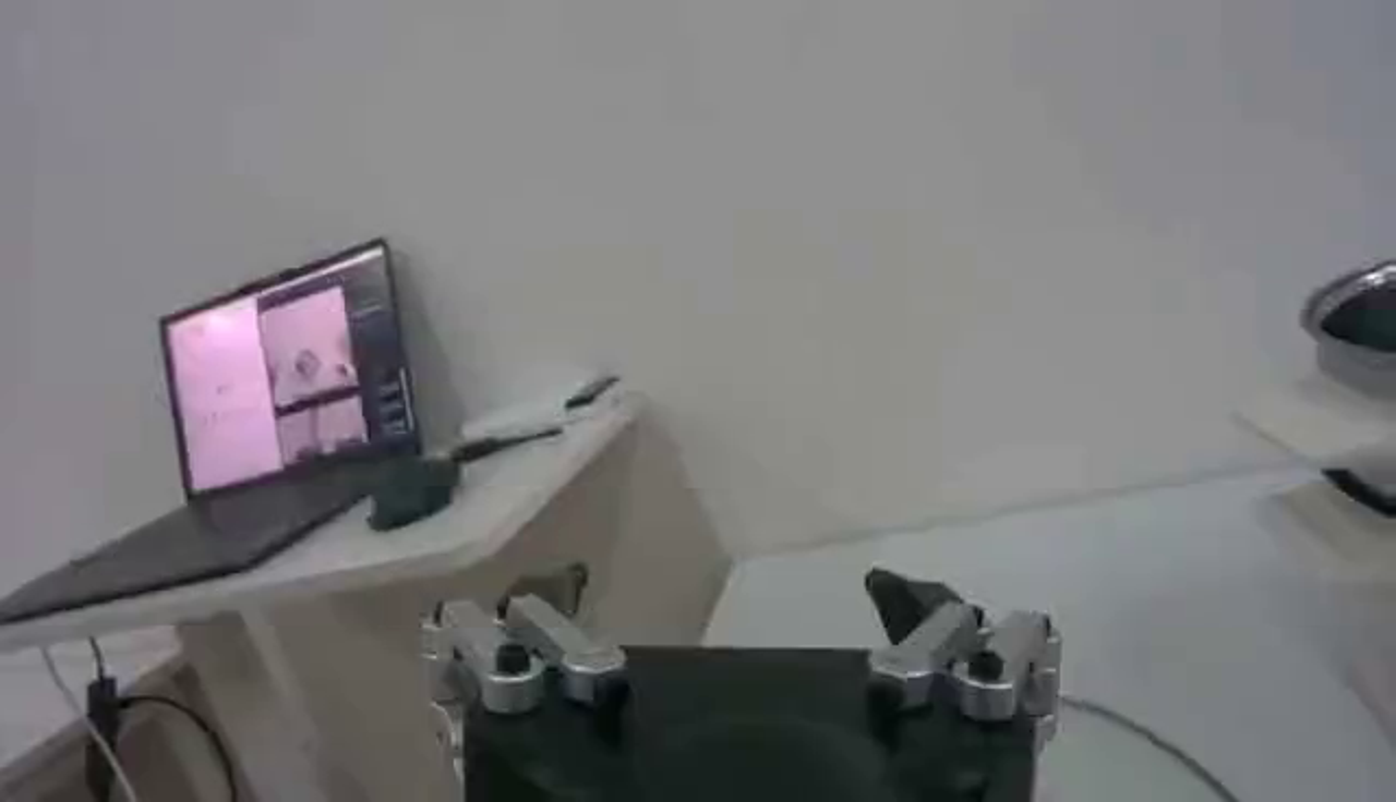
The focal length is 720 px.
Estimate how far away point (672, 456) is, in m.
0.81
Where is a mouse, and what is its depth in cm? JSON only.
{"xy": [415, 493], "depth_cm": 56.8}
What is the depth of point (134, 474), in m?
1.06
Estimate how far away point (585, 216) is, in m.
0.77
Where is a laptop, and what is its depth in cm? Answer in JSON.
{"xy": [289, 380], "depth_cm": 86.8}
